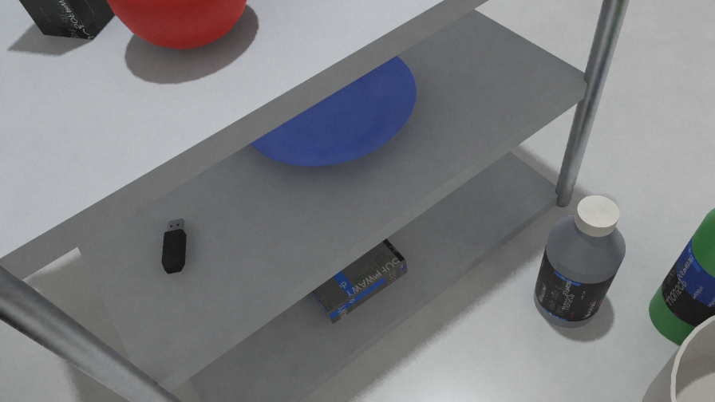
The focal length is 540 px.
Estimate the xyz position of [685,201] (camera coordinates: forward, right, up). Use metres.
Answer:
(0.577, 0.349, 0.000)

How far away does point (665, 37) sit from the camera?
2.396ft

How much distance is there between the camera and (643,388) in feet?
1.551

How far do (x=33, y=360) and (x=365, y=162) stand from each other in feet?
1.385

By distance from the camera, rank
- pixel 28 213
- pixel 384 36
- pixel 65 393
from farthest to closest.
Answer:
pixel 65 393, pixel 384 36, pixel 28 213

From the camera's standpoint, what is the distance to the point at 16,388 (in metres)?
0.555

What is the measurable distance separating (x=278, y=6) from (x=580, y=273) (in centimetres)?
30.6

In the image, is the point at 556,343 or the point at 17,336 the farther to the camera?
the point at 17,336

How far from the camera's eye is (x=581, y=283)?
0.444m

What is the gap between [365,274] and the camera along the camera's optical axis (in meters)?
0.528

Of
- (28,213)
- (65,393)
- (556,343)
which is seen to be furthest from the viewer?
(65,393)

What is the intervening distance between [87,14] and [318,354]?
1.134 ft

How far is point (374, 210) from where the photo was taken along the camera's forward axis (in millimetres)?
409

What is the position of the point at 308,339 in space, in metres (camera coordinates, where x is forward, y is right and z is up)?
(0.524, -0.047, -0.134)

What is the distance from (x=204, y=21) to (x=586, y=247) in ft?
1.062

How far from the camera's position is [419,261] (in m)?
0.559

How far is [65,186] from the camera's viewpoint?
0.246 meters

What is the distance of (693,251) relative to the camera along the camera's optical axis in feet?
1.367

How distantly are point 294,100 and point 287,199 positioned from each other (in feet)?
0.545

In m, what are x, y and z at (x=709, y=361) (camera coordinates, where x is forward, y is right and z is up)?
(0.474, 0.308, -0.141)

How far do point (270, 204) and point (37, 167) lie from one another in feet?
0.626

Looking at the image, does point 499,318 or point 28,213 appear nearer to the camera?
point 28,213
